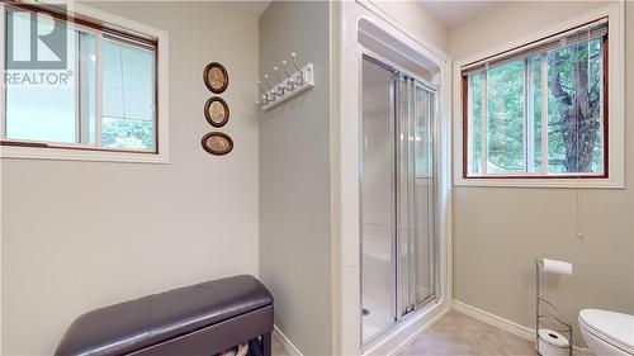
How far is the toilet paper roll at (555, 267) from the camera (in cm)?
158.3
